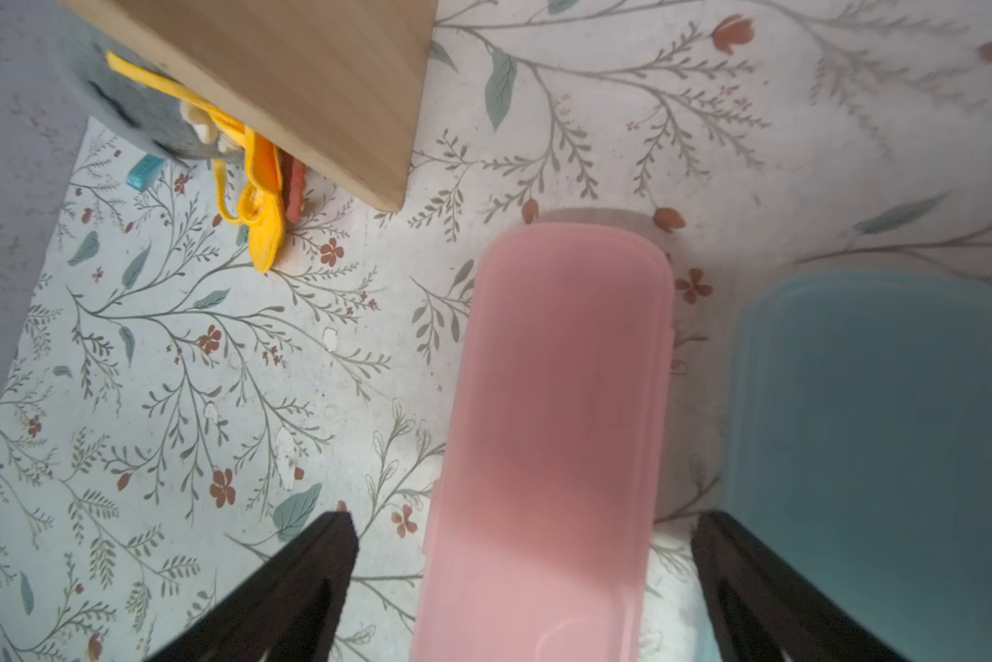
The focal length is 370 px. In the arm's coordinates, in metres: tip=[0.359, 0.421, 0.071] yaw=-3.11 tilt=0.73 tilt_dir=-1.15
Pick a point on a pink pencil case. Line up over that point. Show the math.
Pink pencil case: at (545, 490)
Going straight down, the gripper lands at: (567, 493)
Offset right in the picture ~ -0.008 m
Offset up in the picture ~ 0.000 m
Picture right, in the arm's axes = (cos(yaw), sin(yaw)) = (cos(-3.11), sin(-3.11)) = (-1.000, -0.032)
Picture up, in the arm's axes = (-sin(yaw), cos(yaw)) = (0.032, -1.000)
Move = offset right * picture right + offset up * picture up = -0.008 * (-1.000, -0.032) + 0.000 * (0.032, -1.000) = (0.008, 0.000) m
Goal = tip + move = (0.359, 0.421) + (0.008, 0.000) = (0.367, 0.421) m
Distance to move = sqrt(0.008**2 + 0.000**2) = 0.008 m
Lined up before the move (within 0.02 m)? 0.008 < 0.02, so yes
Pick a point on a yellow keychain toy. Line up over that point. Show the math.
Yellow keychain toy: at (259, 210)
Going straight down, the gripper lands at: (567, 493)
Offset right in the picture ~ -0.164 m
Offset up in the picture ~ 0.125 m
Picture right, in the arm's axes = (cos(yaw), sin(yaw)) = (cos(-3.11), sin(-3.11)) = (-1.000, -0.032)
Picture up, in the arm's axes = (-sin(yaw), cos(yaw)) = (0.032, -1.000)
Move = offset right * picture right + offset up * picture up = -0.164 * (-1.000, -0.032) + 0.125 * (0.032, -1.000) = (0.168, -0.120) m
Goal = tip + move = (0.359, 0.421) + (0.168, -0.120) = (0.527, 0.301) m
Distance to move = sqrt(0.168**2 + (-0.120)**2) = 0.206 m
Lined up before the move (within 0.02 m)? 0.206 >= 0.02, so no
